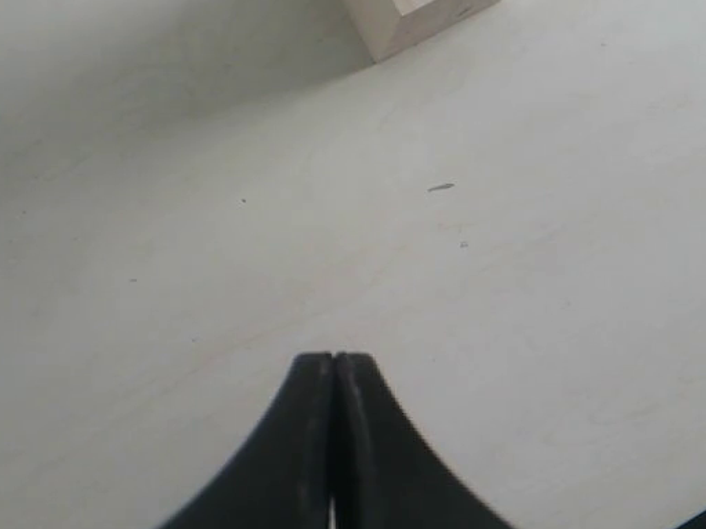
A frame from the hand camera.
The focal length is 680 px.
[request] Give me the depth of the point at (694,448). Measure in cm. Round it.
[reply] 37 cm.
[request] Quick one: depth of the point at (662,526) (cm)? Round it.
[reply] 37 cm.
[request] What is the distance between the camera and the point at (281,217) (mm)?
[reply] 349 mm.
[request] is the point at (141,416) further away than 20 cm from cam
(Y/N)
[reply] Y.
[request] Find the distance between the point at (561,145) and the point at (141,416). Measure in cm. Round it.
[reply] 26 cm.
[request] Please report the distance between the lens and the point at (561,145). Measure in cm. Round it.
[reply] 36 cm.
